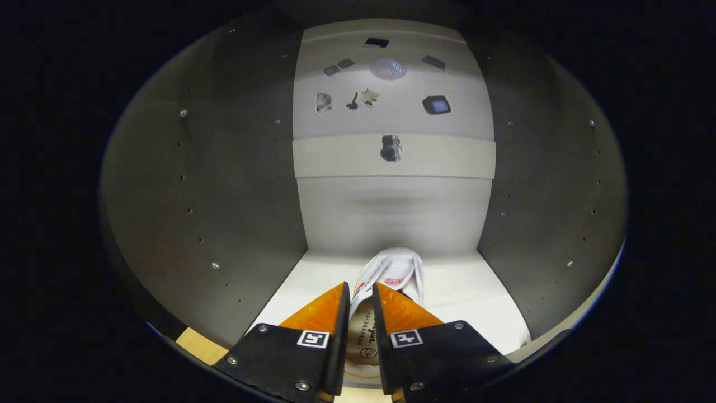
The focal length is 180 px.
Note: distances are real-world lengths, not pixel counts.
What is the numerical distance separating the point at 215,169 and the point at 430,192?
295mm

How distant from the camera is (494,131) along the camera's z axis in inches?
8.71

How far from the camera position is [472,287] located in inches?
8.46

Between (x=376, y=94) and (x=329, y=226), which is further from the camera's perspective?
(x=329, y=226)

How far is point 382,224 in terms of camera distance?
0.31m

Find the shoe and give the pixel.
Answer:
(394, 274)

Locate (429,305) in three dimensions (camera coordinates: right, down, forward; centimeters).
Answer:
(8.9, 14.7, 19.9)

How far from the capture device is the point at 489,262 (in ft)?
0.83

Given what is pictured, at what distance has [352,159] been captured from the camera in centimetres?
28.1

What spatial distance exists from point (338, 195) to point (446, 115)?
0.24m

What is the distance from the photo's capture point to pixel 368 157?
0.28 meters

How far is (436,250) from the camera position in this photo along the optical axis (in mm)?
320

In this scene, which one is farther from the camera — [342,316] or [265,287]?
[265,287]

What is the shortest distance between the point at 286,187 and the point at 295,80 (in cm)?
23.5

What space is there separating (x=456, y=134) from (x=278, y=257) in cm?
35.3

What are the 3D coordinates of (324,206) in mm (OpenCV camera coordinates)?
(-66, -4, 314)

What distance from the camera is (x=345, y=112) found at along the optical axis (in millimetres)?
258

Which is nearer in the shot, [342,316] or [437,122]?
[342,316]
